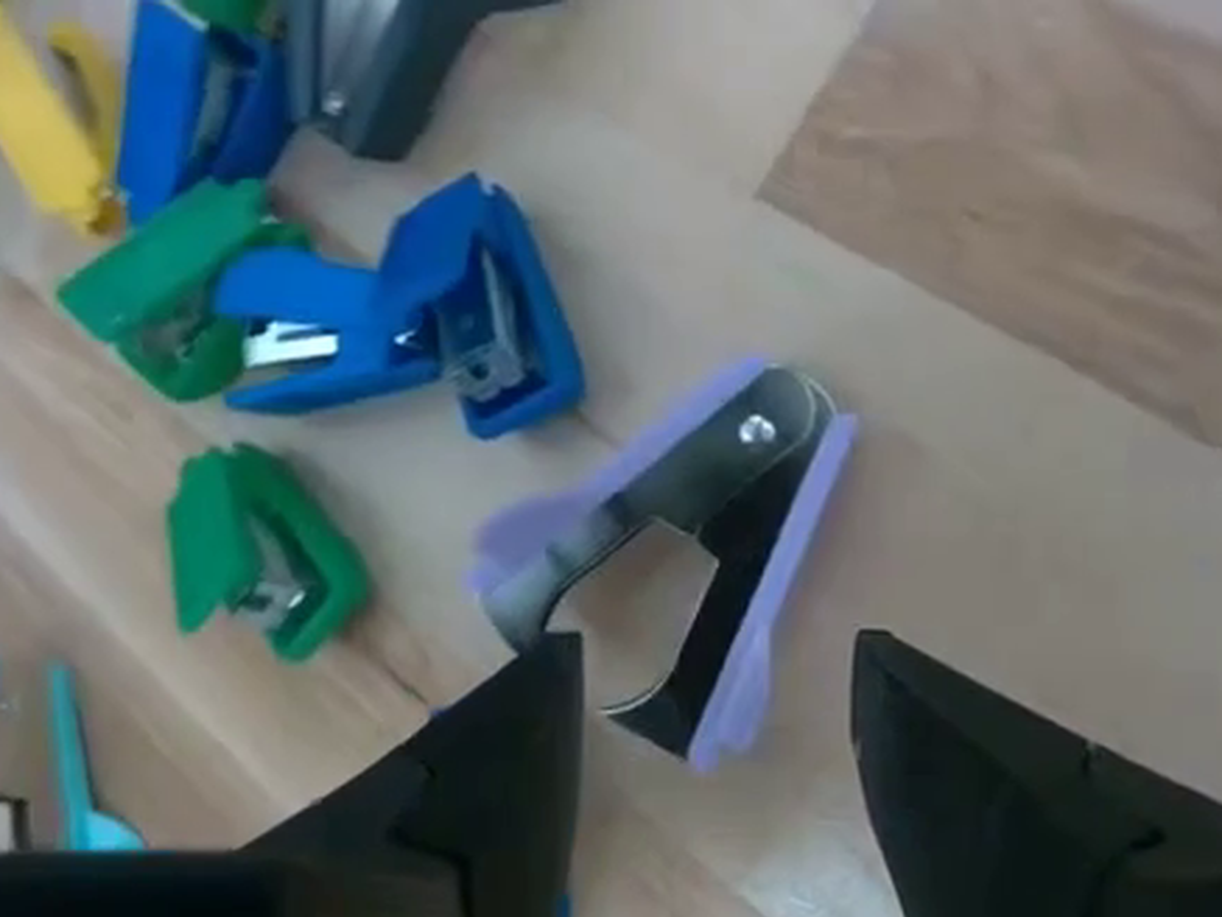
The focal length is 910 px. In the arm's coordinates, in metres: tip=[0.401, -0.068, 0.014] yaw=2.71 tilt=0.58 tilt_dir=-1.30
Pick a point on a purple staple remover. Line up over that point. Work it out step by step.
Purple staple remover: pixel (739, 571)
Spot straight below the gripper: (763, 658)
Gap right in the picture ≈ -0.003 m
Gap up in the picture ≈ 0.012 m
Picture right, in the arm's axes = (cos(yaw), sin(yaw)) = (cos(2.71), sin(2.71)) = (-0.908, 0.418)
Picture up, in the arm's axes = (-sin(yaw), cos(yaw)) = (-0.418, -0.908)
Move = gap right × picture right + gap up × picture up = -0.003 × (-0.908, 0.418) + 0.012 × (-0.418, -0.908) = (-0.002, -0.012) m
Target = tip + move = (0.401, -0.068) + (-0.002, -0.012) = (0.399, -0.080) m
Length of the move = √((-0.002)² + (-0.012)²) = 0.012 m
Lined up already (within 0.02 m)? 0.012 < 0.02, so yes
